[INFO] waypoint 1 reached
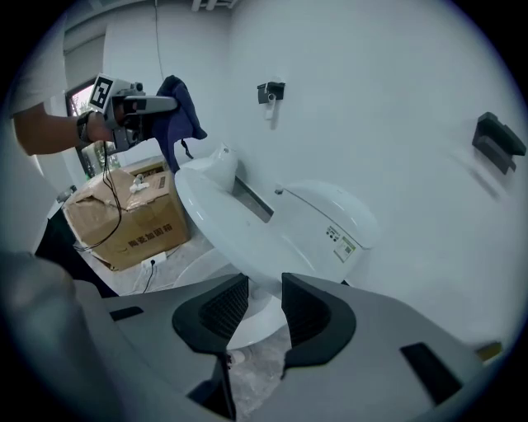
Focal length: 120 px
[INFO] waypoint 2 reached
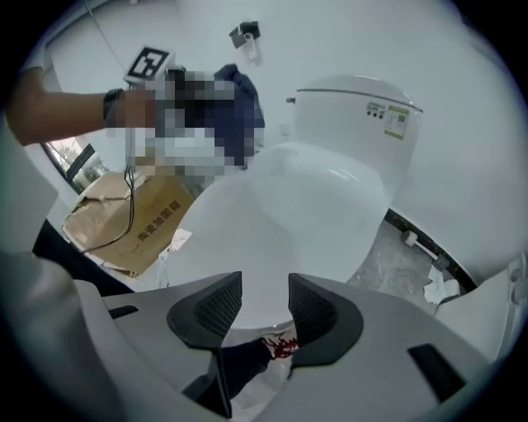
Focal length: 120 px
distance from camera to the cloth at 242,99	169 mm
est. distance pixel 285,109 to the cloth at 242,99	715 mm
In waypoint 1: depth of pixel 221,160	1092 mm
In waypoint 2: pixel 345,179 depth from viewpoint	232 mm
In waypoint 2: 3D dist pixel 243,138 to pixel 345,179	222 mm
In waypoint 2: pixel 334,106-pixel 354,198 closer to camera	Pixel 354,198
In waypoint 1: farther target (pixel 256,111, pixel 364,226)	Pixel 256,111
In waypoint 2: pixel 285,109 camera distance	673 mm
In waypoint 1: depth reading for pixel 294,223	476 mm
